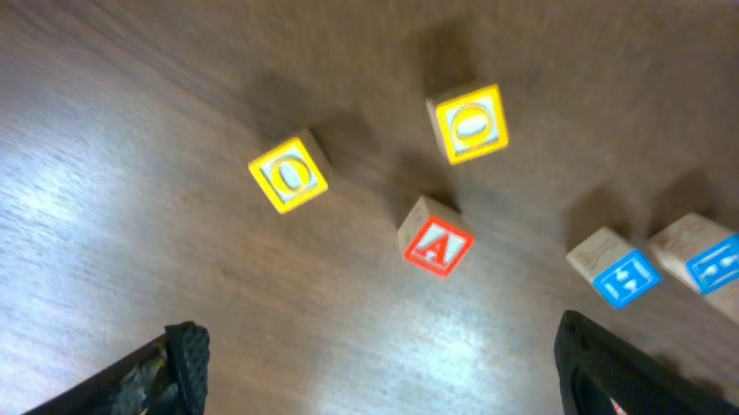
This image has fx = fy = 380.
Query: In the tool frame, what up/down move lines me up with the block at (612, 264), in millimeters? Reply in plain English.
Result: The up/down offset of the block at (612, 264) from the tool axis, in the gripper's frame, is 50 millimeters down.
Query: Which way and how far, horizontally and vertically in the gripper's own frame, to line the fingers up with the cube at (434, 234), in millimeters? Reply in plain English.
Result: To line the gripper up with the cube at (434, 234) in its own frame, it should move 36 millimeters to the right and 30 millimeters down.
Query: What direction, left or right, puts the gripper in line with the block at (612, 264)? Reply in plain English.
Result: The side of the gripper that the block at (612, 264) is on is the right.
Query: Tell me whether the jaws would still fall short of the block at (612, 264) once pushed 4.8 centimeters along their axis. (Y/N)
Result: Y
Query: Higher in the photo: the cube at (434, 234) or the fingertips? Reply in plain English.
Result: The cube at (434, 234) is higher in the photo.
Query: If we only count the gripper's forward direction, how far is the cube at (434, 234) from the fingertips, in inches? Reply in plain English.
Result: The fingertips would draw level with the cube at (434, 234) after a forward move of 4.1 inches.
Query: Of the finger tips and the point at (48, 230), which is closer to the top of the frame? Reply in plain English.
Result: The point at (48, 230) is nearer the top of the frame than the finger tips.
